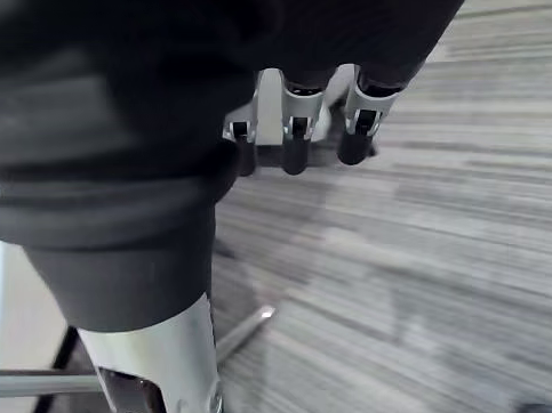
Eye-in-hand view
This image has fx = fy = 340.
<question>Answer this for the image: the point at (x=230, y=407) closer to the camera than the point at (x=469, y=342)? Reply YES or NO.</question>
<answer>NO</answer>
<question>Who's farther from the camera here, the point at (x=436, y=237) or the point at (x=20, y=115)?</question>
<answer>the point at (x=436, y=237)</answer>
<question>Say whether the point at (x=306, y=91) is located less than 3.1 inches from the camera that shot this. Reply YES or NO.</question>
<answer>NO</answer>
